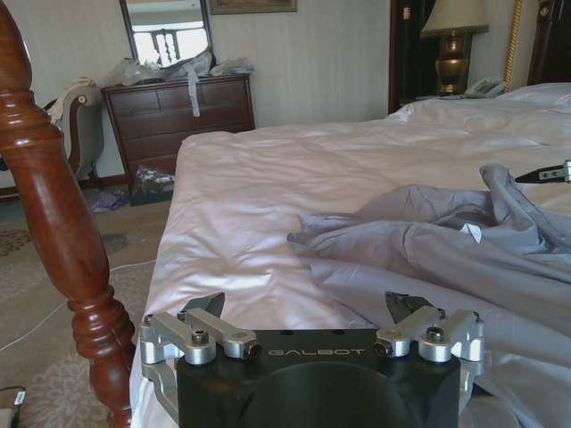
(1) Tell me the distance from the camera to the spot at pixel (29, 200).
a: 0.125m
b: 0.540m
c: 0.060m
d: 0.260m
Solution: b
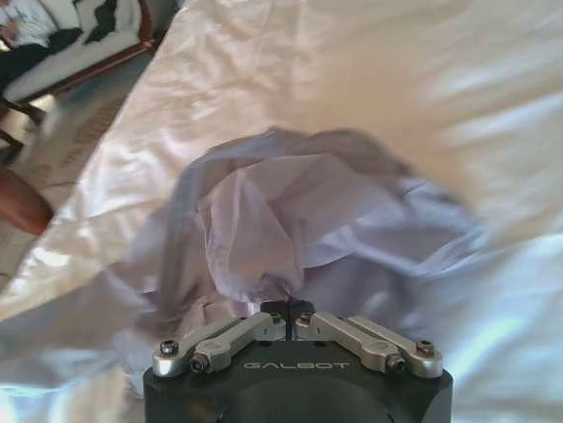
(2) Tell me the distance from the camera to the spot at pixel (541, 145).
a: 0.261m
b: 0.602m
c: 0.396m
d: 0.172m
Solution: c
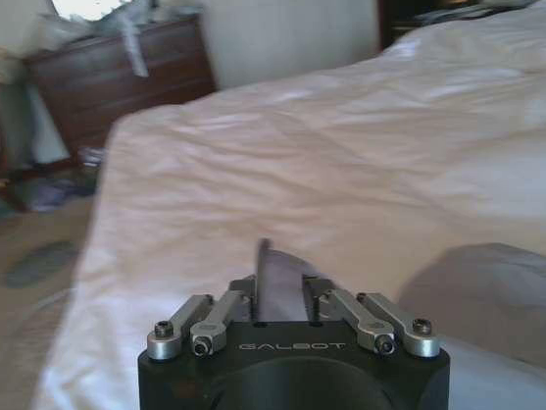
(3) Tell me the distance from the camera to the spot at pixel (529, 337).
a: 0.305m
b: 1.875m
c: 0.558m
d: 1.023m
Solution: a
